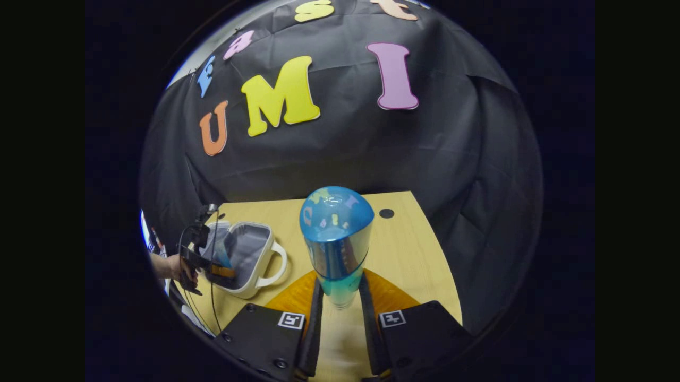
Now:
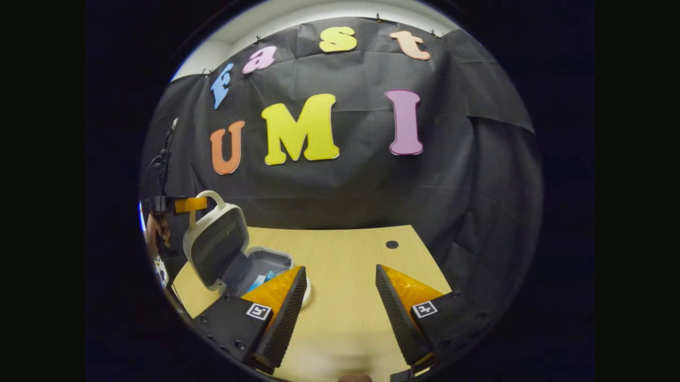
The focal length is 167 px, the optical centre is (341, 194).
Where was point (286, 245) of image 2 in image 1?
[273, 217]
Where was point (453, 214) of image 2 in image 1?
[459, 180]
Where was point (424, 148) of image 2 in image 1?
[419, 103]
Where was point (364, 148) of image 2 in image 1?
[347, 104]
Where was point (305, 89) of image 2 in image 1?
[280, 58]
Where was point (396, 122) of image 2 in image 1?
[382, 74]
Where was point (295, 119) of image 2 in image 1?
[272, 86]
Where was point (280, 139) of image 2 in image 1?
[259, 108]
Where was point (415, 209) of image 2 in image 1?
[414, 173]
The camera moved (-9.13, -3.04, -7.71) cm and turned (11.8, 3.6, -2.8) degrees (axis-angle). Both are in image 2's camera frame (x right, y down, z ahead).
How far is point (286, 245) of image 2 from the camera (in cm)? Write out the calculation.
Match in image 1: (273, 217)
Lens distortion: too large to triangulate
Estimated depth ≈ 68.4 cm
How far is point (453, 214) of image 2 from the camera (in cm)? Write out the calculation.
Match in image 1: (459, 180)
Lens distortion: too large to triangulate
Estimated depth ≈ 77.2 cm
